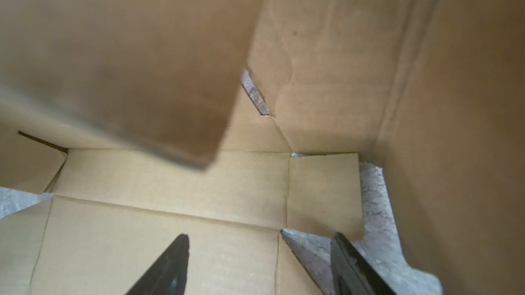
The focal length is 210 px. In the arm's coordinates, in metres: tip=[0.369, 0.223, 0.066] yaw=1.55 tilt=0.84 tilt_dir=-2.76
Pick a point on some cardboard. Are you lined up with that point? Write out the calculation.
Cardboard: at (20, 164)
Going straight down, the gripper lands at: (285, 228)
Gap right in the picture ≈ -0.260 m
Gap up in the picture ≈ 0.048 m
Picture right, in the arm's axes = (cos(yaw), sin(yaw)) = (cos(1.55), sin(1.55)) = (0.021, 1.000)
Picture up, in the arm's axes = (-sin(yaw), cos(yaw)) = (-1.000, 0.021)
Move = gap right × picture right + gap up × picture up = -0.260 × (0.021, 1.000) + 0.048 × (-1.000, 0.021) = (-0.053, -0.259) m
Goal = tip + move = (0.369, 0.223) + (-0.053, -0.259) = (0.316, -0.036) m
Distance to move = √((-0.053)² + (-0.259)²) = 0.264 m
Lined up (within 0.02 m)? 0.264 ≥ 0.02, so no
